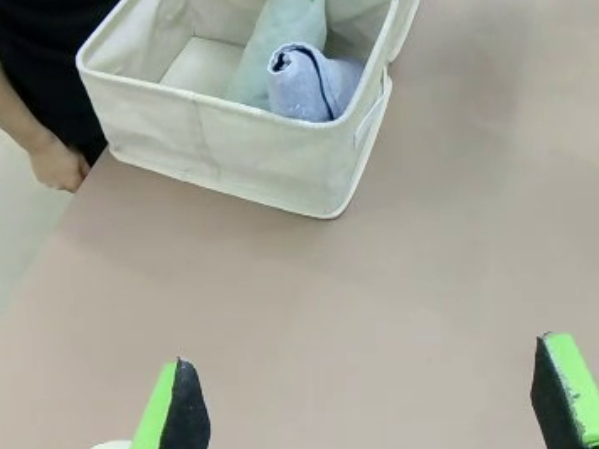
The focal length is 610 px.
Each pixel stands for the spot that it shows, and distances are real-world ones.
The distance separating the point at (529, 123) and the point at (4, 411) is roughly sixty-four centimetres.
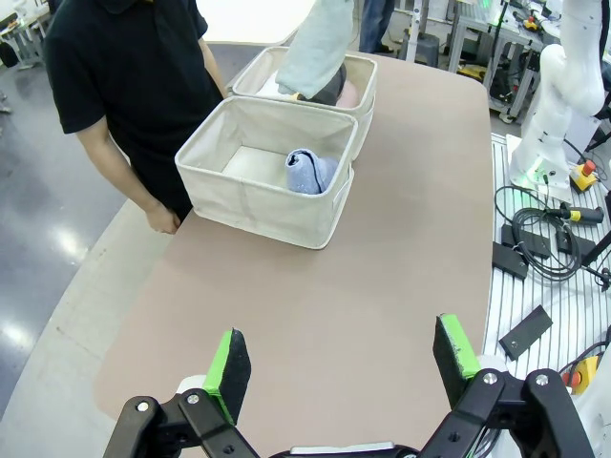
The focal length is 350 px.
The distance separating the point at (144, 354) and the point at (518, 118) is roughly two hundred seventy-nine centimetres.
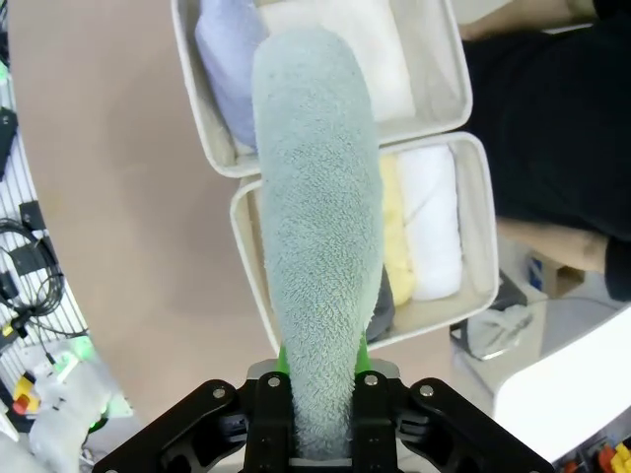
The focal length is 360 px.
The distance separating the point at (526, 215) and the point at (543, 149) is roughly fifteen centimetres.
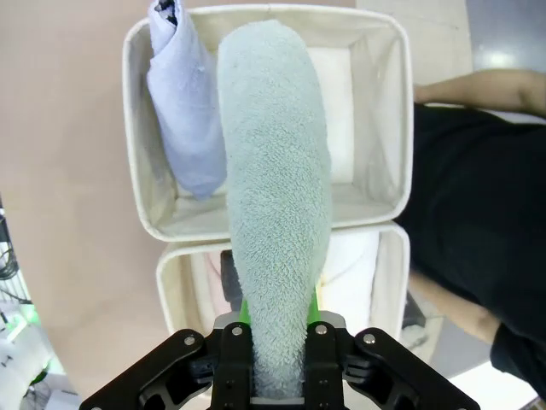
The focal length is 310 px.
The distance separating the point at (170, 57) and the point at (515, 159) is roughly forty centimetres.
